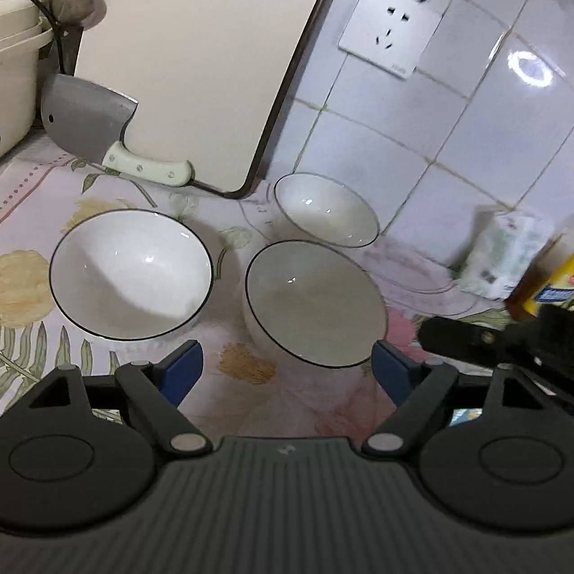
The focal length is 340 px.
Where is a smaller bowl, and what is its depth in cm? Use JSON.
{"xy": [326, 210], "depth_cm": 38.5}
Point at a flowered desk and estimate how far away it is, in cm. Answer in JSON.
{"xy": [303, 403], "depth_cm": 25.5}
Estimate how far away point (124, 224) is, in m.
0.248
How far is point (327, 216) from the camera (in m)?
0.385
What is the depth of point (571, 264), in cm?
36.0
